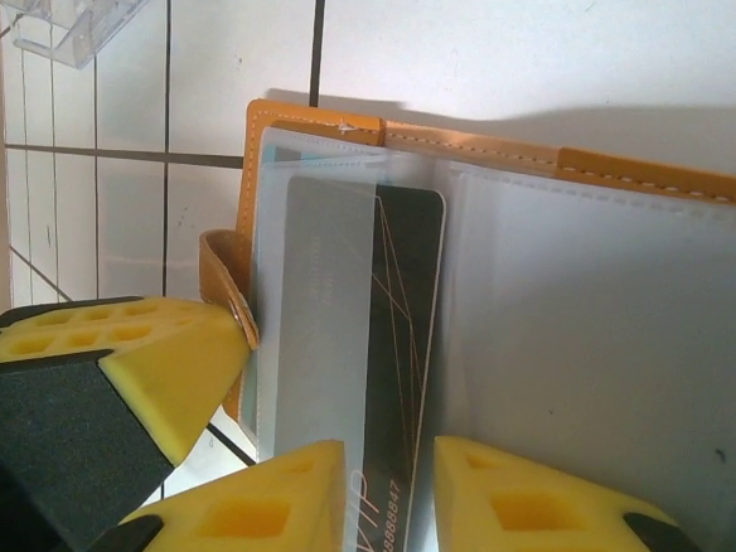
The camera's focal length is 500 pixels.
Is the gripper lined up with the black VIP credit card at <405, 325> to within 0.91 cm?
no
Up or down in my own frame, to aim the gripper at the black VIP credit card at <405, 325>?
up
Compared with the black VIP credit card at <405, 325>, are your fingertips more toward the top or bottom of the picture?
bottom
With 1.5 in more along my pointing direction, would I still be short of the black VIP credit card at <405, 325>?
no
